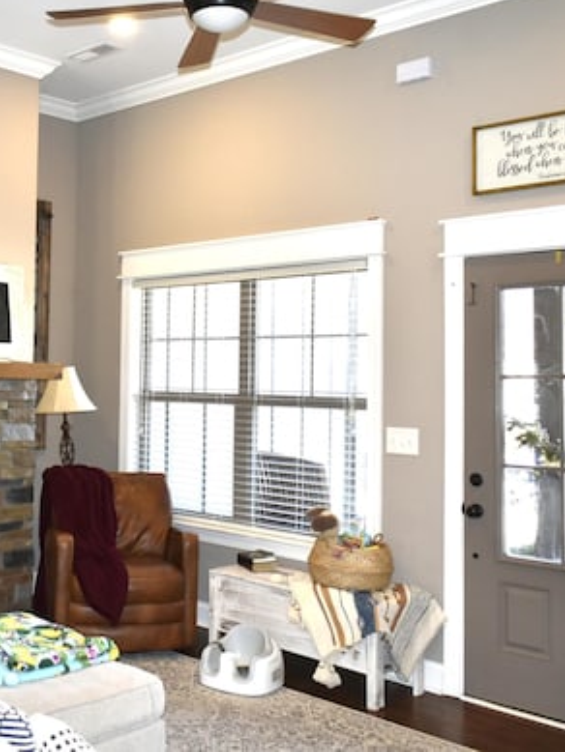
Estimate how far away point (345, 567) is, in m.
4.10
